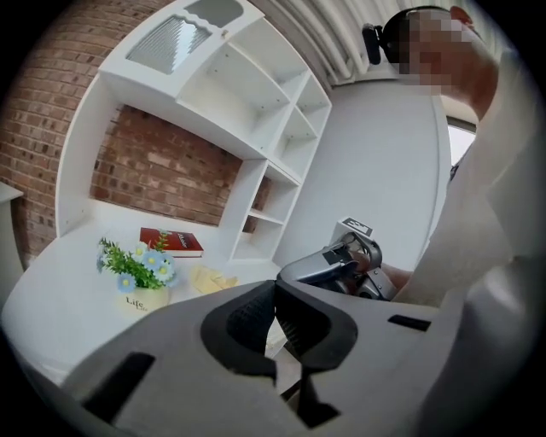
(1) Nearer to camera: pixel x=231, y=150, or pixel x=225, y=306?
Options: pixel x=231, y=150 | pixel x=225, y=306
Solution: pixel x=225, y=306
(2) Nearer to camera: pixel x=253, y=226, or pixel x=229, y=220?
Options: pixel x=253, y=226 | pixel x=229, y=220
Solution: pixel x=229, y=220
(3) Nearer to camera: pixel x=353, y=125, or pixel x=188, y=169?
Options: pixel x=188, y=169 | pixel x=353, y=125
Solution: pixel x=188, y=169
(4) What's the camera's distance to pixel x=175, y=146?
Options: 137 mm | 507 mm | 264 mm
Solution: 507 mm
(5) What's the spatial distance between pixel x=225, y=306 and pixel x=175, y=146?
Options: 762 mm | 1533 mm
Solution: 762 mm
